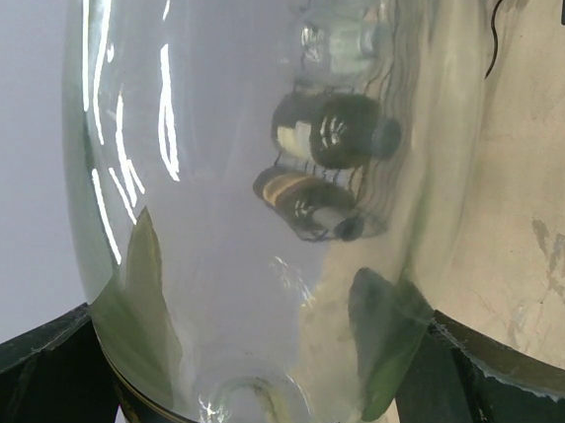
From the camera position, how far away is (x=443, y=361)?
91 millimetres

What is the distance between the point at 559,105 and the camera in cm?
37.5

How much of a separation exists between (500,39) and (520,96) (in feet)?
0.26

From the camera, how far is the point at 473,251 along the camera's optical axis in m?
0.45

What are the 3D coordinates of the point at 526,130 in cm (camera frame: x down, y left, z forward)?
(-7.8, -23.5, 40.6)

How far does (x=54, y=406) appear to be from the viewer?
0.09 meters

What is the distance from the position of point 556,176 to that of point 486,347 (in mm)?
346

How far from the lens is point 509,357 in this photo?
84mm

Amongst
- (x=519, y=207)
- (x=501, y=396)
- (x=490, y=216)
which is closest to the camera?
(x=501, y=396)

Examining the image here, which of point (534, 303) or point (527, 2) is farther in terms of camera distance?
point (527, 2)

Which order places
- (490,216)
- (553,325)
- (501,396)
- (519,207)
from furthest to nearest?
(490,216)
(519,207)
(553,325)
(501,396)

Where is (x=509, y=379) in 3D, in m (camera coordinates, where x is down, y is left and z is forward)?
(0.027, -0.037, 0.068)

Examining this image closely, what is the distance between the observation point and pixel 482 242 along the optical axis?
1.447 feet

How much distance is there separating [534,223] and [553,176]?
0.04m

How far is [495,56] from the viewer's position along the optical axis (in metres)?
0.45

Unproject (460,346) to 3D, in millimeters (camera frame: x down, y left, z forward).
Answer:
(28, -37, 88)

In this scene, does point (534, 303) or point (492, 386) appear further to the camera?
point (534, 303)

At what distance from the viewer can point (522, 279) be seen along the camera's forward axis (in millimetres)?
387

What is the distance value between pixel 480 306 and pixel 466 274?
39mm

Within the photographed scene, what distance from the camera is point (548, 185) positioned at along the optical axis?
1.224ft

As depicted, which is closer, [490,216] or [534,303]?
[534,303]

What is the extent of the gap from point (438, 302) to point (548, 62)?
0.28m

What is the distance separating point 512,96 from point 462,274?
19.2cm
